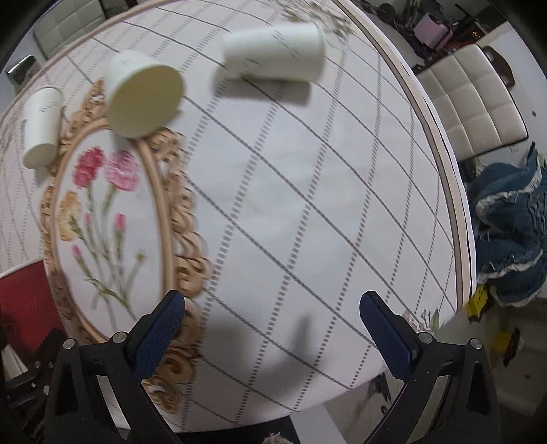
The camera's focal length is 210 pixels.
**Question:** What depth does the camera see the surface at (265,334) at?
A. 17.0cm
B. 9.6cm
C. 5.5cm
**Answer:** A

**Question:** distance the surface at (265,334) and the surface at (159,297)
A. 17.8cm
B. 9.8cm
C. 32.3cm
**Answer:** B

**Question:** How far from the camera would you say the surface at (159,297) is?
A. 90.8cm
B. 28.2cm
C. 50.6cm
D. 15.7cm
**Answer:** D

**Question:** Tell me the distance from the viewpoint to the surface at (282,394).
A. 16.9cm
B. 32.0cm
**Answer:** A

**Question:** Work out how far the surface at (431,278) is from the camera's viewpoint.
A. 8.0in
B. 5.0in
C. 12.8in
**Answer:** A

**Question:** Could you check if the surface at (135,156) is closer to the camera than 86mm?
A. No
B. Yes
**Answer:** A

